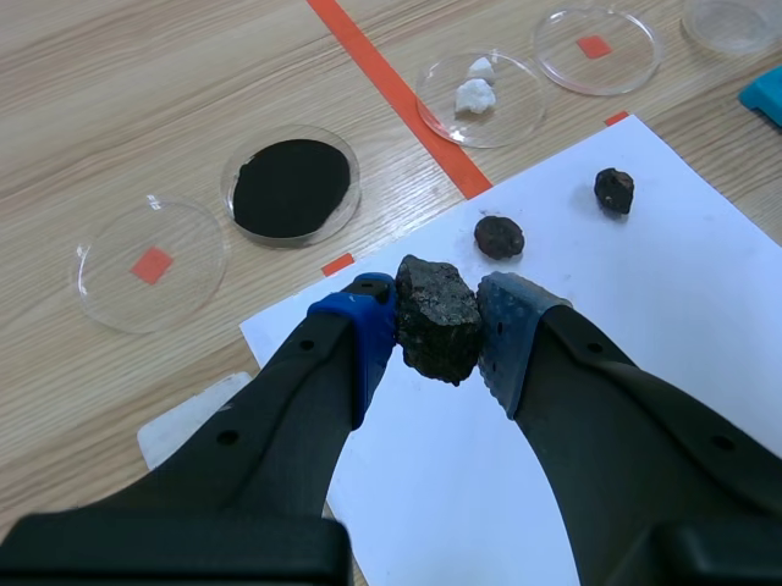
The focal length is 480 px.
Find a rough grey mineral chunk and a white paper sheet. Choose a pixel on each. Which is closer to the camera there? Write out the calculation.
Rough grey mineral chunk: pixel (438, 318), depth ~ 13.7 cm
White paper sheet: pixel (441, 495), depth ~ 23.3 cm
Compare the depths: 13.7 < 23.3
Closer: rough grey mineral chunk
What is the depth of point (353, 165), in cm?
31.5
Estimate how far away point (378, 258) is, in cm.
28.9
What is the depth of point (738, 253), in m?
0.28
